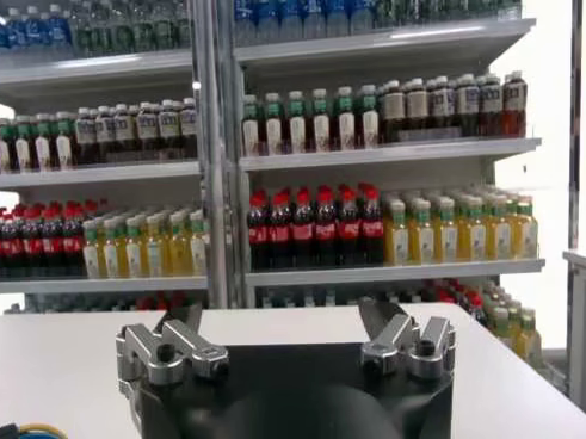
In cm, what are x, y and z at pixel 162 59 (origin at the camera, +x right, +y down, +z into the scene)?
(-40.0, -49.1, 119.5)

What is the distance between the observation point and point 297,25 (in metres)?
1.232

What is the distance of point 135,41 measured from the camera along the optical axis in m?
1.252

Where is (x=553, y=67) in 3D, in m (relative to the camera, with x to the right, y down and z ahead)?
(0.971, -0.568, 1.528)

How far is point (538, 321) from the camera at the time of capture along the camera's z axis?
165.4 cm

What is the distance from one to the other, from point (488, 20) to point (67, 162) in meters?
1.357

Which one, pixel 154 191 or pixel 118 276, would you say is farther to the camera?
pixel 154 191

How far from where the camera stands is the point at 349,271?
3.876 feet

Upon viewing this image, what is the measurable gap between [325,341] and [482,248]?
0.803m

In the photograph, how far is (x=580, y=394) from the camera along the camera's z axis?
3.442 ft

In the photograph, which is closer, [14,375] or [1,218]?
[14,375]

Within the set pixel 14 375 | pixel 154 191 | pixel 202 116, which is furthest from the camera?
pixel 154 191

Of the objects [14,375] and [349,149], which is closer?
[14,375]

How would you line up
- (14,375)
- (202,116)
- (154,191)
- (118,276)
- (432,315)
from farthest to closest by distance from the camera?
(154,191)
(118,276)
(202,116)
(432,315)
(14,375)

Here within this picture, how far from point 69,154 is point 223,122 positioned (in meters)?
0.558

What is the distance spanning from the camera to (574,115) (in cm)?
104.0

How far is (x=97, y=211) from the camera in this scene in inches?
54.92

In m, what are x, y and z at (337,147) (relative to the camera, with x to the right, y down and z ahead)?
(0.134, -0.221, 1.229)

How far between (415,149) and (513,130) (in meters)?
0.288

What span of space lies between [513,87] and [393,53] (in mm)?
355

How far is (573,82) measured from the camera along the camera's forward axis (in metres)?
1.045

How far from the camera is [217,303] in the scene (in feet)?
3.661

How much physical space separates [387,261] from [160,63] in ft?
3.020
